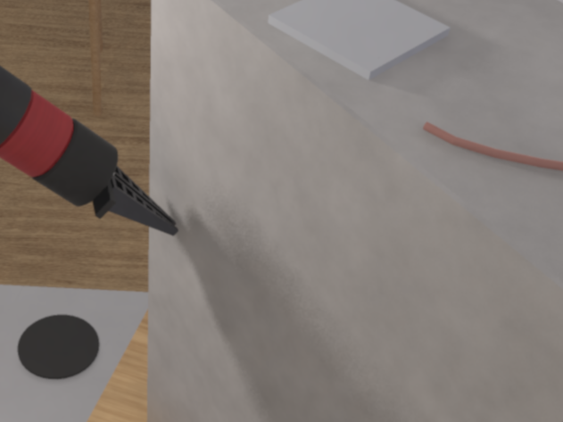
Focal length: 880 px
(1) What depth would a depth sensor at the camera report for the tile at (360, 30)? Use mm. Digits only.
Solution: 587
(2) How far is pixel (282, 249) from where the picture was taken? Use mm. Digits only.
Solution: 647
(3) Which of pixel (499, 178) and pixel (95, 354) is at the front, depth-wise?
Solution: pixel (499, 178)
